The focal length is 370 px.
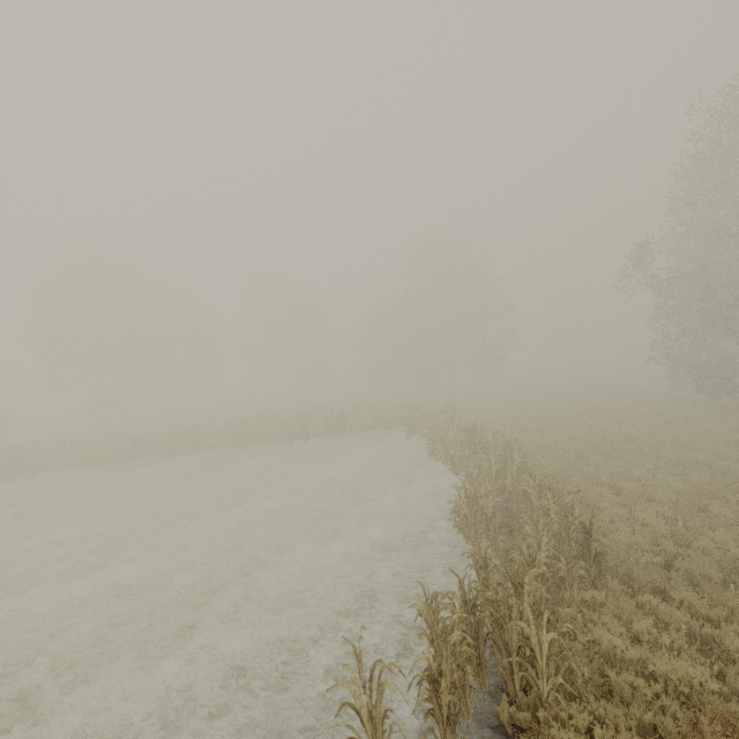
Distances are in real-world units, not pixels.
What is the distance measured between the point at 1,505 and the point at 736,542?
27.6 meters

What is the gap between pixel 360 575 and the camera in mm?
10156

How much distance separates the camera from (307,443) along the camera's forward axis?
965 inches

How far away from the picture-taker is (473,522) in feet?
33.3

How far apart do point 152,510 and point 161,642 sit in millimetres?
8670

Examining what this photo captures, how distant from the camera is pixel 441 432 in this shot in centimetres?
1873

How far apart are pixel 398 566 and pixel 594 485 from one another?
7630 millimetres

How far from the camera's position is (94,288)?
34719mm

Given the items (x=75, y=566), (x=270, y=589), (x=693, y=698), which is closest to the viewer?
(x=693, y=698)

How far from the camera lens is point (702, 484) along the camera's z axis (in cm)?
1288

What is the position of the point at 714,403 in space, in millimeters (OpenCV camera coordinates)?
(21688, 2143, 23250)

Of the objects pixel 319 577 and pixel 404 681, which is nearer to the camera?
pixel 404 681

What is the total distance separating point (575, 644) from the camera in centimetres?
621

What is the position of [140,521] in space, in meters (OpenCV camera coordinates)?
(-9.22, 6.11, 14.87)

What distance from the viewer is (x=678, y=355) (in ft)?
82.3

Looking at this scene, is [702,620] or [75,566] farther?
[75,566]

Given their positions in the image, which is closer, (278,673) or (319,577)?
(278,673)

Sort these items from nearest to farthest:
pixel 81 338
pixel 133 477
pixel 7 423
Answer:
pixel 133 477, pixel 7 423, pixel 81 338

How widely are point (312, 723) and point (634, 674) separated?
517cm

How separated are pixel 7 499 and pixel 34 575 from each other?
32.2 ft

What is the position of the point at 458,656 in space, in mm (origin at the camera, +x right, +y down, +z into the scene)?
(1384, 4438, 5715)

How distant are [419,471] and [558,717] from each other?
12.4 meters
